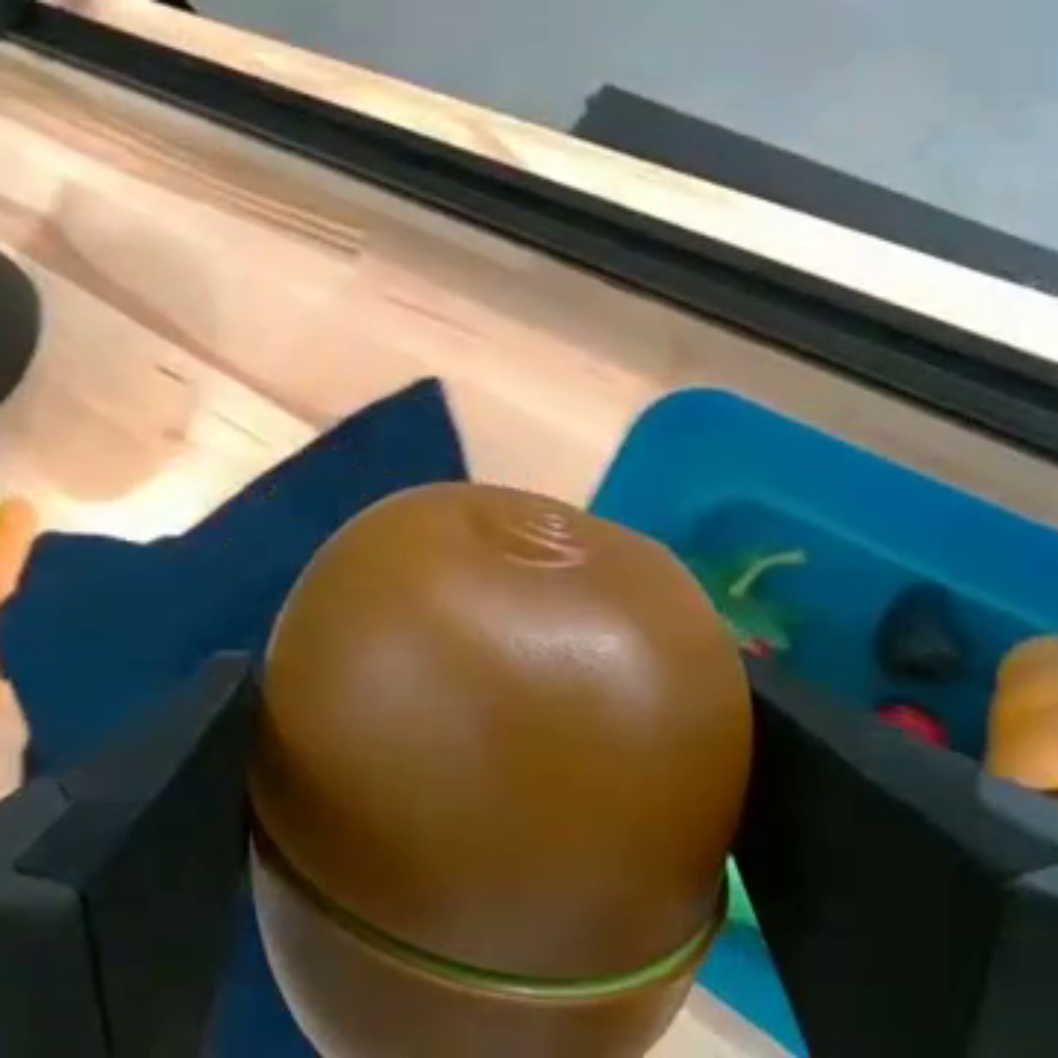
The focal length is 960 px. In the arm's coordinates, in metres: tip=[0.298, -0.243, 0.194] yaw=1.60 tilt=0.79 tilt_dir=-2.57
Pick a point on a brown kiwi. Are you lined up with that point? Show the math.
Brown kiwi: pixel (506, 771)
Going straight down, the gripper lands at: (494, 695)
Error right in the picture ≈ 0.011 m
Error up in the picture ≈ -0.009 m
Picture right, in the arm's axes = (cos(yaw), sin(yaw)) = (cos(1.60), sin(1.60)) = (-0.029, 1.000)
Picture up, in the arm's axes = (-sin(yaw), cos(yaw)) = (-1.000, -0.029)
Move = error right × picture right + error up × picture up = 0.011 × (-0.029, 1.000) + (-0.009) × (-1.000, -0.029) = (0.009, 0.011) m
New position = tip + move = (0.298, -0.243) + (0.009, 0.011) = (0.307, -0.232) m
Length of the move = √(0.009² + 0.011²) = 0.014 m
Lined up (within 0.02 m)? 0.014 < 0.02, so yes
